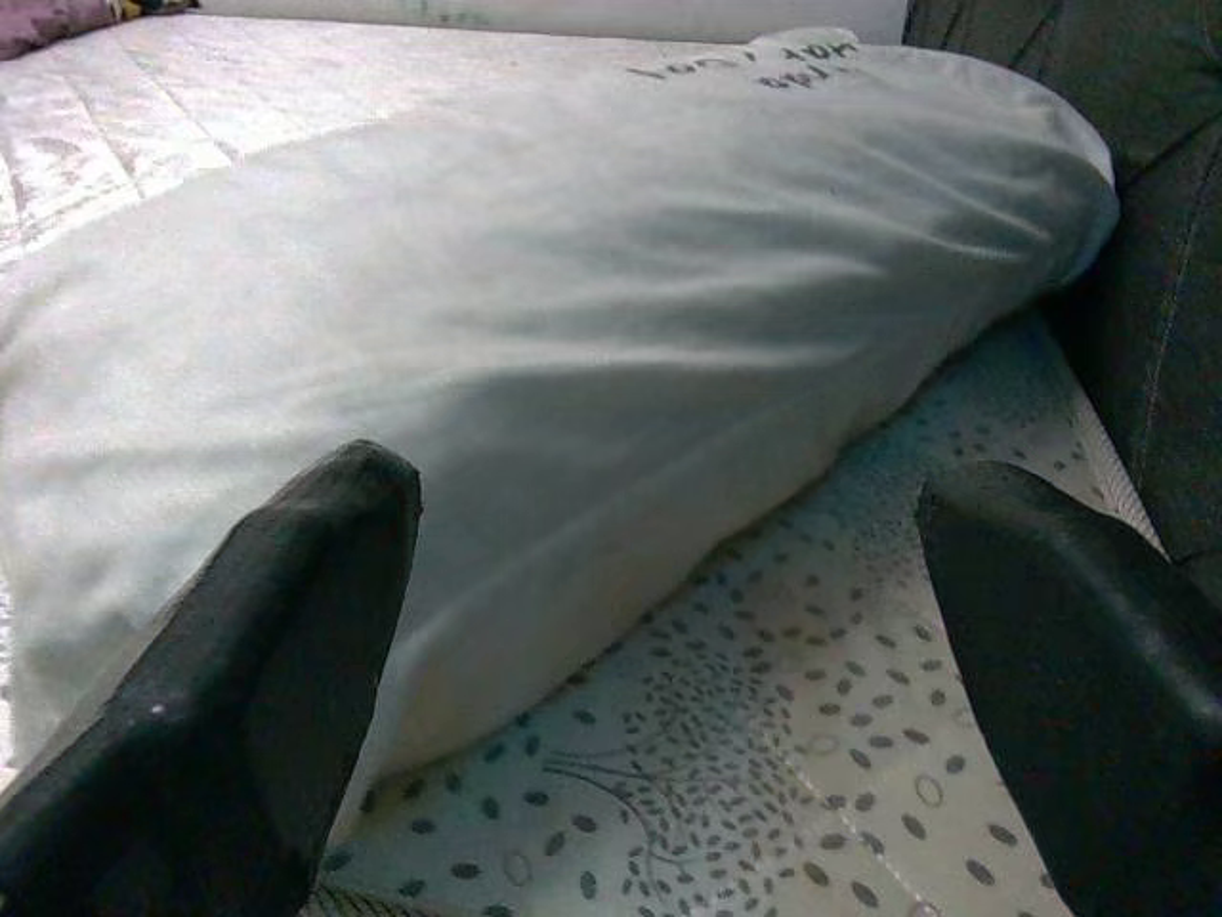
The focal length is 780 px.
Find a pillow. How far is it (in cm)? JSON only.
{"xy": [621, 297], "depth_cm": 26.9}
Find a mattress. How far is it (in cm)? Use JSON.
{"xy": [770, 753], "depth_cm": 27.8}
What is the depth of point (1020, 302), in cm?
44.8
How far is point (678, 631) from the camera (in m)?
0.32
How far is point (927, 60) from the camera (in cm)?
46.8
